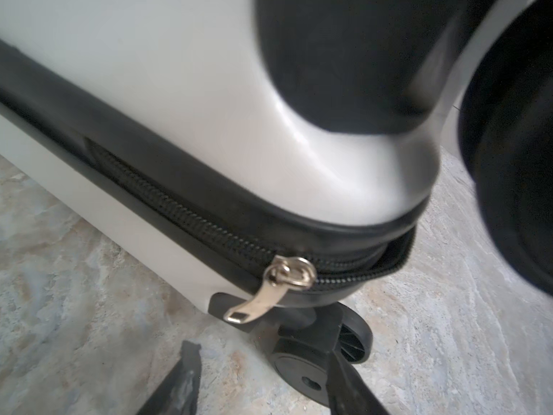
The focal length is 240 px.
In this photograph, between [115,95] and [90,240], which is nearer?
[115,95]

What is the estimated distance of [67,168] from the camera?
0.11 metres

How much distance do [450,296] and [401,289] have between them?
0.219 feet

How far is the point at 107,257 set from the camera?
16.8cm

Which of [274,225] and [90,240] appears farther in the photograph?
[90,240]

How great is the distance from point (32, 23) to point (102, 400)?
0.16 m

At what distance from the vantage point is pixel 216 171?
0.07 metres

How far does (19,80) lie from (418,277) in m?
0.32

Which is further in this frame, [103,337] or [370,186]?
[103,337]

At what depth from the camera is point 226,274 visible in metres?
0.10

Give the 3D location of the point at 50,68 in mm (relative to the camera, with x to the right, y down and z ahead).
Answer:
(-72, -41, 75)

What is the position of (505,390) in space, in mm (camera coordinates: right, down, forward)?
(209, 157, 225)

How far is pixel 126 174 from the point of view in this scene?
0.09m

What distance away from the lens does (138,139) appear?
7.1 centimetres

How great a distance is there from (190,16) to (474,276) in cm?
37.6

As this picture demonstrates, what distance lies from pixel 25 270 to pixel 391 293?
0.30m

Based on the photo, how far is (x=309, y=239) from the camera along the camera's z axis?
0.233 feet

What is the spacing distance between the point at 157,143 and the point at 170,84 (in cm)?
1.6

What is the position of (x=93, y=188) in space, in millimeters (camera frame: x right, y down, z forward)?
(-88, -8, 112)

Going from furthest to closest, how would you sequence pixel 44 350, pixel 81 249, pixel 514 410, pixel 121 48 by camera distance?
1. pixel 514 410
2. pixel 81 249
3. pixel 44 350
4. pixel 121 48

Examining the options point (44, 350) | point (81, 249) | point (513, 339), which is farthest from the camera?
point (513, 339)

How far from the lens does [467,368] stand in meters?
0.22

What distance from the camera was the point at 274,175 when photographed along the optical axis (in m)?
0.06
